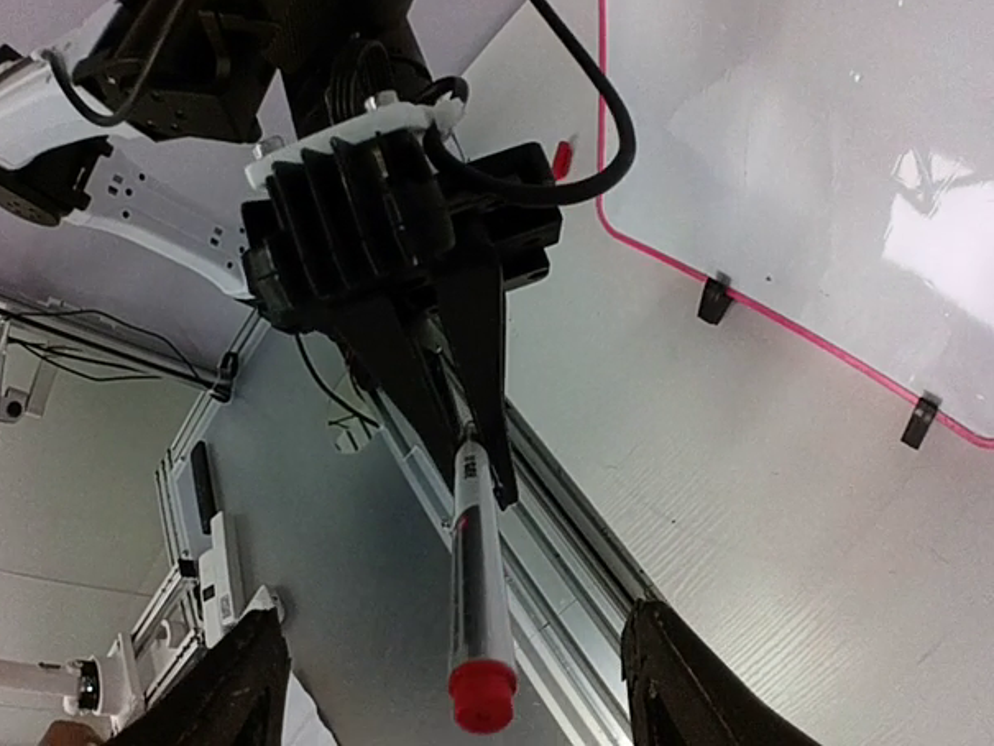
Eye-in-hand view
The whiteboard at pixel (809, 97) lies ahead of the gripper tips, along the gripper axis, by 22.3cm.
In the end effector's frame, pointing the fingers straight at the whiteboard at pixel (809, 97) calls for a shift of 19.7cm to the right and 10.4cm up.
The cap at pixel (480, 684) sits 2.3cm from the gripper's fingertips.
